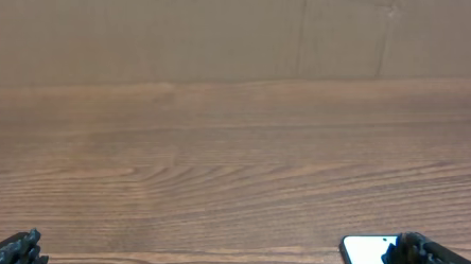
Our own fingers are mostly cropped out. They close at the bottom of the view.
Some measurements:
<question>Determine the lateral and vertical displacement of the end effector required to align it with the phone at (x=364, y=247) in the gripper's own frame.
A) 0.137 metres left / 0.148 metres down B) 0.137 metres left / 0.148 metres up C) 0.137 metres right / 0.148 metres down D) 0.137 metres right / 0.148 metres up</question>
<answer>C</answer>
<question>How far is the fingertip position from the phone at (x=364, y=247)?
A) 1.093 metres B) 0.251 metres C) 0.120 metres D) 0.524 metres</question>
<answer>B</answer>
